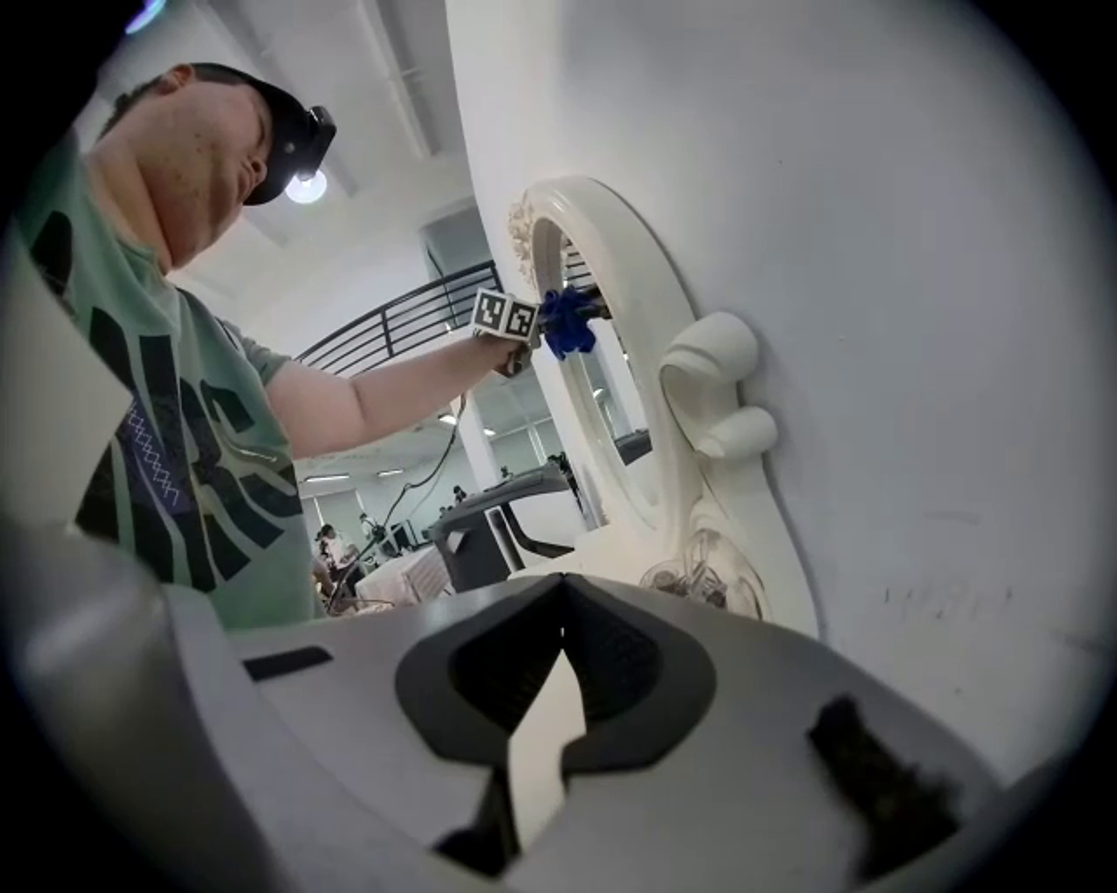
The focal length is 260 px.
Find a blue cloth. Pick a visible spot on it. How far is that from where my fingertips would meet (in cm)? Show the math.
Where the fingertips would meet: at (544, 568), depth ≈ 10.7 cm
Blue cloth: at (564, 314), depth ≈ 49.0 cm
Ahead = object depth − fingertip depth = 49.0 − 10.7 = 38.3 cm
Right of the fingertips ≈ 1.5 cm
Down from the fingertips ≈ -31.0 cm
Total distance = √(ahead² + right² + down²) = √(38.3² + 1.5² + (-31.0)²) = 49.3 cm
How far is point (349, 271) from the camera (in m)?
2.92
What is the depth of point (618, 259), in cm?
17.5
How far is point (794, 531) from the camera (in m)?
0.14
